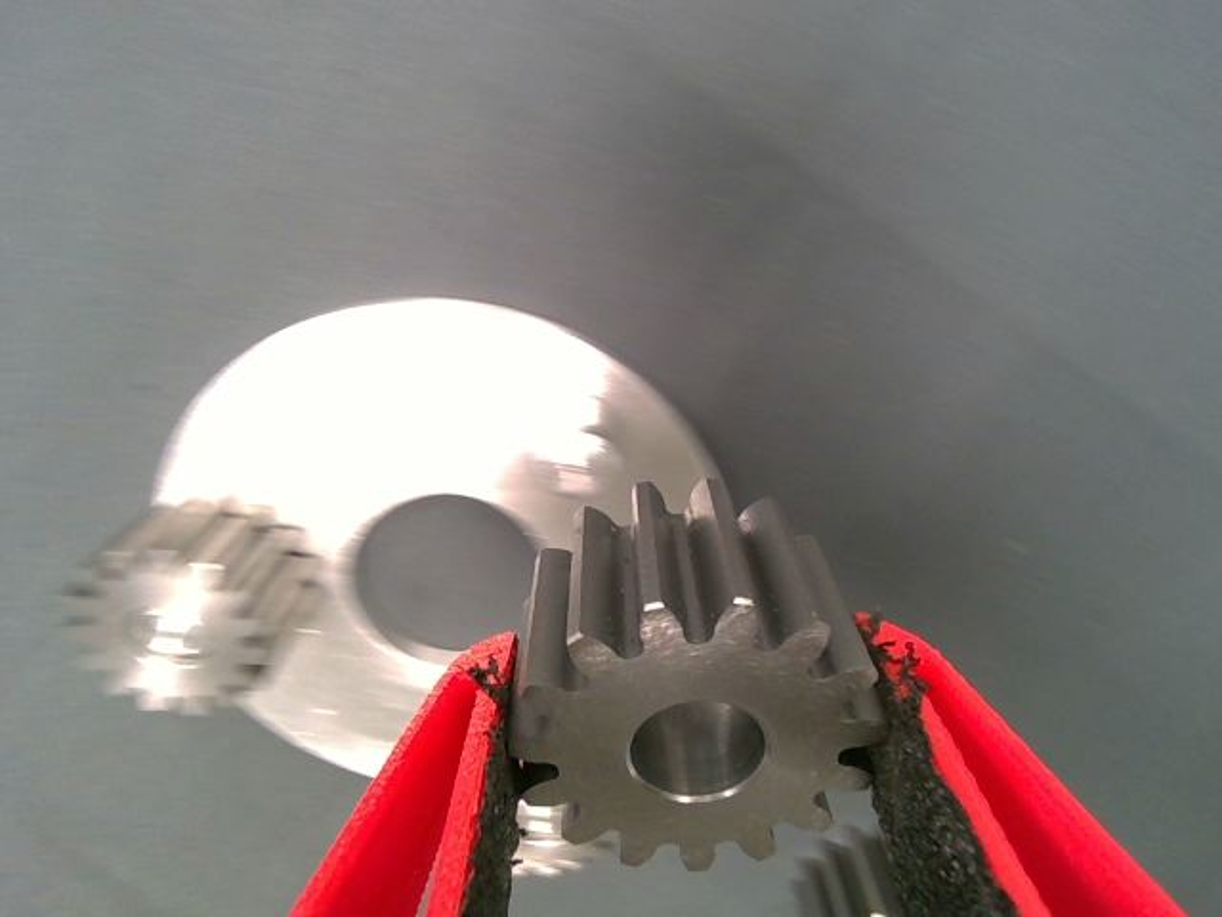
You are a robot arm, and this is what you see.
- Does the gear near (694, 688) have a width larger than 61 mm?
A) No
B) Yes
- A
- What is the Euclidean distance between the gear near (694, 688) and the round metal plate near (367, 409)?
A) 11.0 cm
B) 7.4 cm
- A
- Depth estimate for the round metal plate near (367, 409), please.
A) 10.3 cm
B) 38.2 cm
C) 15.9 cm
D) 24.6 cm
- C
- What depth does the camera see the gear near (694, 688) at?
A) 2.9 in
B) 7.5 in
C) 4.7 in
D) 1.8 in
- A
